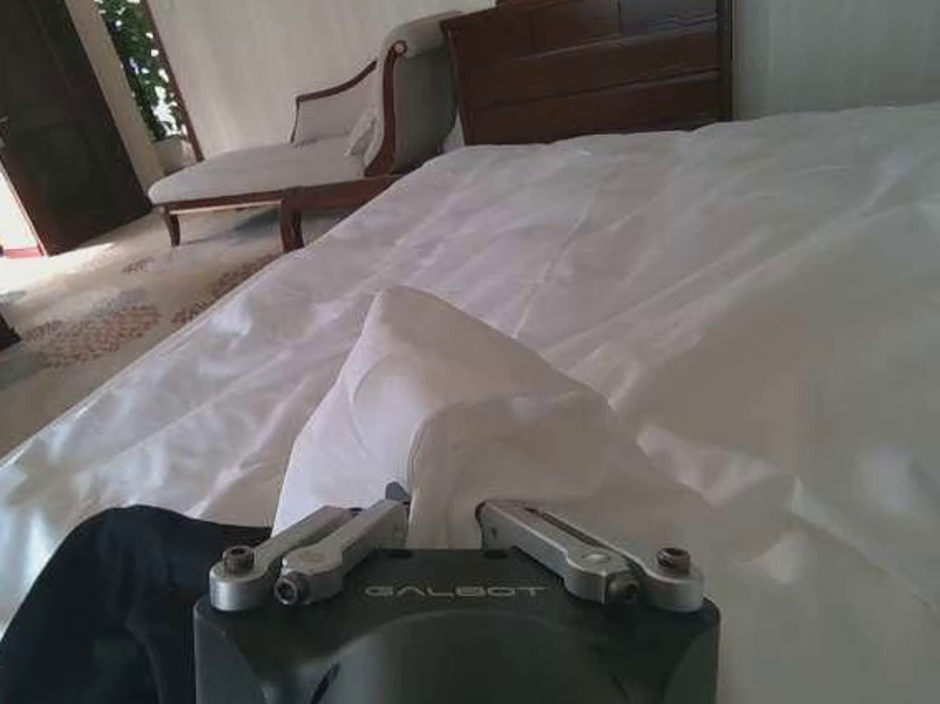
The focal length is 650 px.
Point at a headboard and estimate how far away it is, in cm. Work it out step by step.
Pixel: (628, 48)
Edges: (452, 63), (731, 37)
Span in the image = sqrt((731 - 452)**2 + (63 - 37)**2) = 280 px
True span ~ 111.1 cm
Depth = focal length * true span / span in the image = 650 * 111.1 / 280 = 257.9 cm
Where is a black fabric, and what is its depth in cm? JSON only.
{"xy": [93, 658], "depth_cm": 39.2}
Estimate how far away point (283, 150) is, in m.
3.693
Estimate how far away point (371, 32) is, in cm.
342.8
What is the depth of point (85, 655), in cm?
39.6
